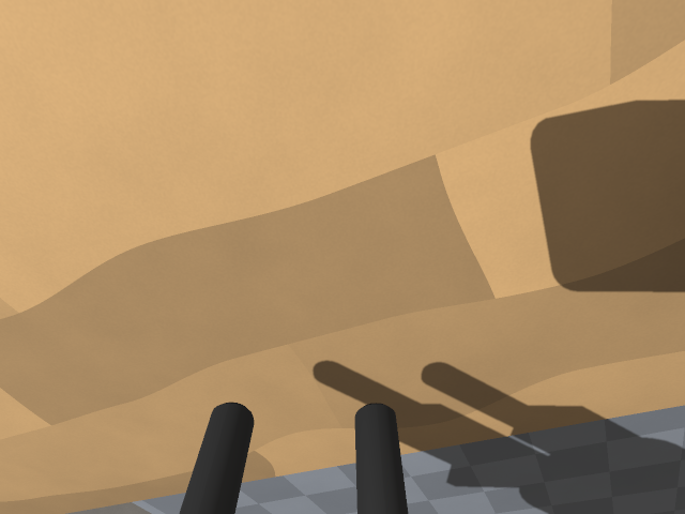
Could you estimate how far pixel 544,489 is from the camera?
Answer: Pixel 544,489 has a depth from the camera of 18.9 centimeters.
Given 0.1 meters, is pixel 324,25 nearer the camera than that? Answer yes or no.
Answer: Yes.
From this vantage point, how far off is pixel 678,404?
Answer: The depth of pixel 678,404 is 14.3 centimeters.
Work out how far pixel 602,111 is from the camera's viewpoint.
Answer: In camera coordinates, pixel 602,111 has a depth of 8.2 centimeters.
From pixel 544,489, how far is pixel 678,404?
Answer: Between pixel 544,489 and pixel 678,404, the distance is 8.0 centimeters.
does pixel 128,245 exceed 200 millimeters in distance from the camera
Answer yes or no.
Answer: No.
